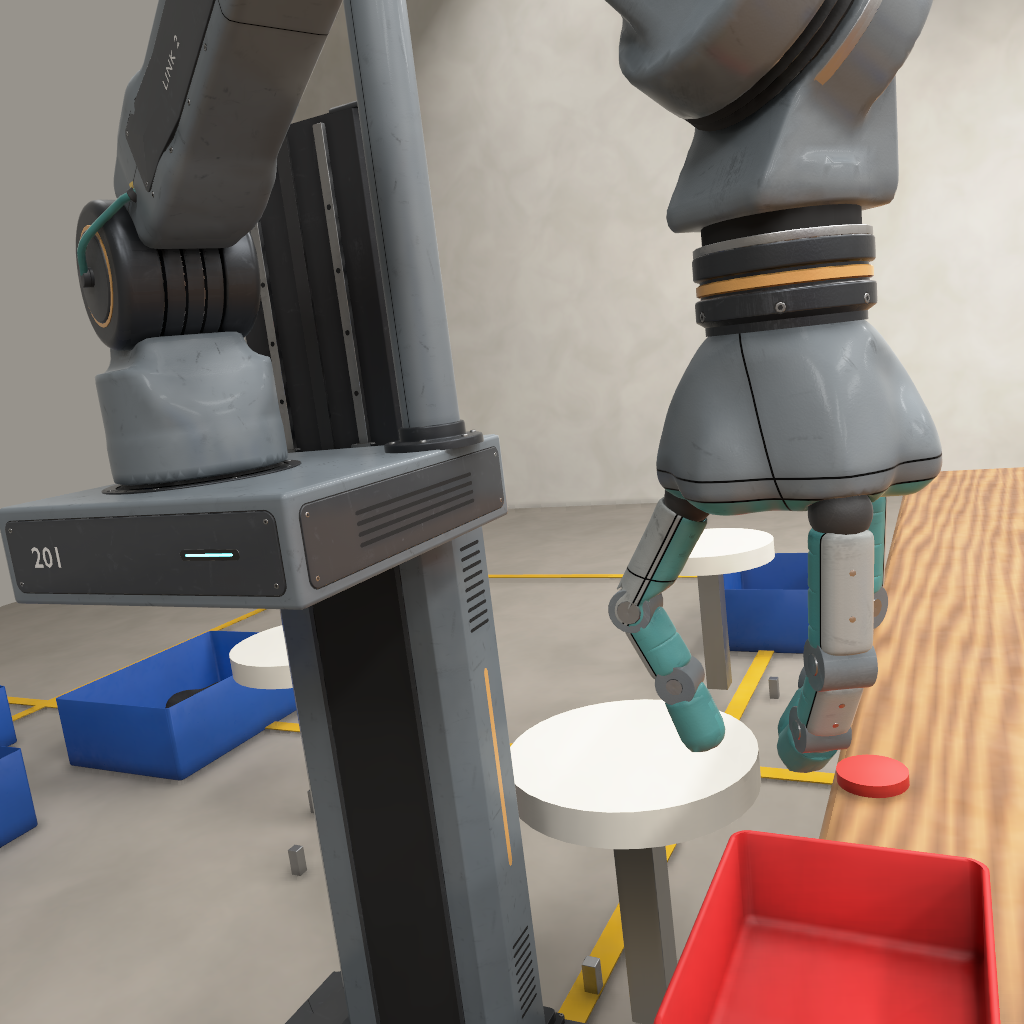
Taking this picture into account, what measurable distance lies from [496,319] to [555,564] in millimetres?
2354

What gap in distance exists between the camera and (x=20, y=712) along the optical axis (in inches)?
128.53

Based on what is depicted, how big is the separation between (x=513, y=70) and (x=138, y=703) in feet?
15.55

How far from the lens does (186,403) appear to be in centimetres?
69.3

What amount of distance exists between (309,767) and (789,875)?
2.336 feet

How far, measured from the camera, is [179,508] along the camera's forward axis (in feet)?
2.03

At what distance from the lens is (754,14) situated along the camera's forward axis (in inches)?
9.92

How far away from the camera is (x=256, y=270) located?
28.67 inches

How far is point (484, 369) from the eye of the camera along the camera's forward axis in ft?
20.93

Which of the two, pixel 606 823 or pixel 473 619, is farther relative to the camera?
pixel 606 823

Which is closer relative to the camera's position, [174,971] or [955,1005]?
[955,1005]

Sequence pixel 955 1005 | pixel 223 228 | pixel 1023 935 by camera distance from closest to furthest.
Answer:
pixel 955 1005 < pixel 1023 935 < pixel 223 228

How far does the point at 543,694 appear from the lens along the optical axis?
2.84m

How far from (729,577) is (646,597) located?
3.04 m

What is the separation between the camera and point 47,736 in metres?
3.01

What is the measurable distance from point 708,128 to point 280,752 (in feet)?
8.53

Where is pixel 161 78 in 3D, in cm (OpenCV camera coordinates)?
(-23.1, -28.5, 58.4)

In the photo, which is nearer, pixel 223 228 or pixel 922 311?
pixel 223 228

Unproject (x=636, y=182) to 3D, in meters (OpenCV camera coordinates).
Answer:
(0.793, -2.098, 5.644)

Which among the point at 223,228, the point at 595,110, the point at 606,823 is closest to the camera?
the point at 223,228

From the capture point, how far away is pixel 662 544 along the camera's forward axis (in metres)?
0.33

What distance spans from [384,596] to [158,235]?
16.49 inches

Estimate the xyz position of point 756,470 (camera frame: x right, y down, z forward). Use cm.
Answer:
(7.8, -1.3, 28.1)
